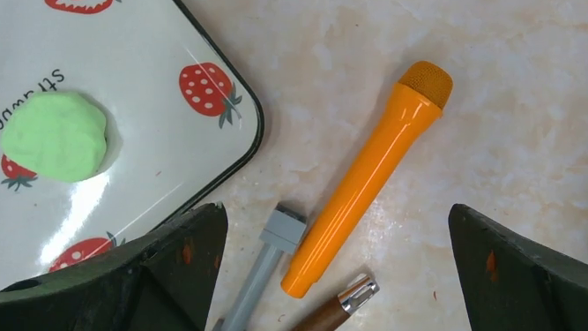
Prompt: In 3D, how far are the fingertips from the strawberry tray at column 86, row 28 in millimeters?
Response: 319

Prompt: Relative to the gripper, how far over to the left or right is the dough in millimeters? Count left as positive.
Response: 245

Prompt: To center the gripper on the round wooden handle, go left or right?
Response: left

